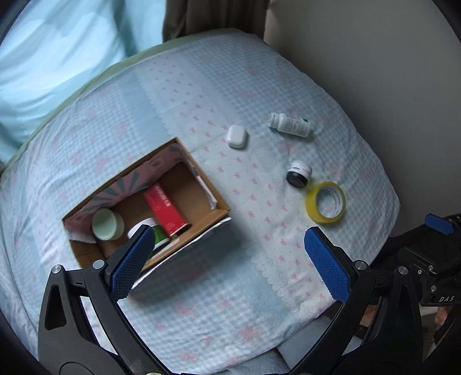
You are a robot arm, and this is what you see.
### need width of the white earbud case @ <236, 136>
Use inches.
2.0 inches

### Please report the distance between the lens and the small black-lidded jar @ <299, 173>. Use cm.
37.1 centimetres

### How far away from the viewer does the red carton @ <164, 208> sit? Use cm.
32.8 centimetres

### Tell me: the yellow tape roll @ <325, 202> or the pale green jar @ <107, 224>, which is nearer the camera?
the pale green jar

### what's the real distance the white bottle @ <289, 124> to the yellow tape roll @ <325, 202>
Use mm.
213 millimetres

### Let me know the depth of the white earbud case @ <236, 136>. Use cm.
41.7 centimetres

